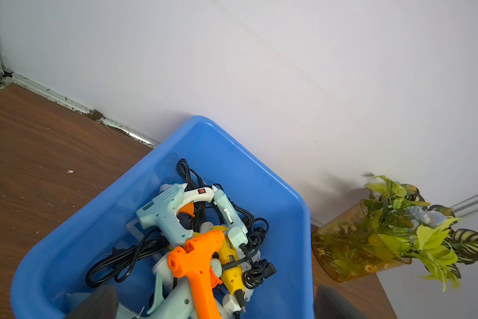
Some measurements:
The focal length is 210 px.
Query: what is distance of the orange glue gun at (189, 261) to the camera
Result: approx. 26.2 centimetres
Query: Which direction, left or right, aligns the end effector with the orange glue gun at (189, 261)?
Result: left
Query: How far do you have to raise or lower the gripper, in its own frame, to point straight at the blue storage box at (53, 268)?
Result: down 6.3 centimetres
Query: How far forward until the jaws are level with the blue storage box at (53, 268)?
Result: approx. 6.4 centimetres
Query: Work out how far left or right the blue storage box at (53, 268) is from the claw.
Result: left 13.7 centimetres
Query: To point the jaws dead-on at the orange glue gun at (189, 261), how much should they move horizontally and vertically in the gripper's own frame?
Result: left 2.7 centimetres and down 12.4 centimetres
